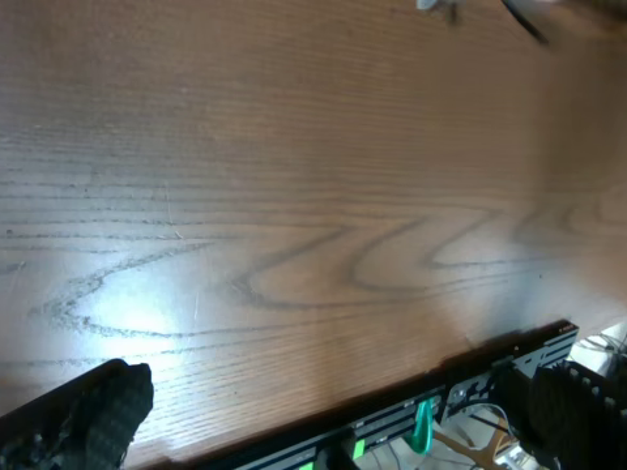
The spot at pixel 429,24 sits 31.2cm from the camera.
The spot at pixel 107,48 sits 22.4cm from the camera.
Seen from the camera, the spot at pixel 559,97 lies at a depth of 42.2cm.
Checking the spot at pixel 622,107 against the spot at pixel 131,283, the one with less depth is the spot at pixel 131,283.
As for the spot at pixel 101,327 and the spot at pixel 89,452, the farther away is the spot at pixel 101,327.
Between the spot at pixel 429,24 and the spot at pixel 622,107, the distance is 34.3cm.
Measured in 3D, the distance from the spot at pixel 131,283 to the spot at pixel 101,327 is 3.4cm.
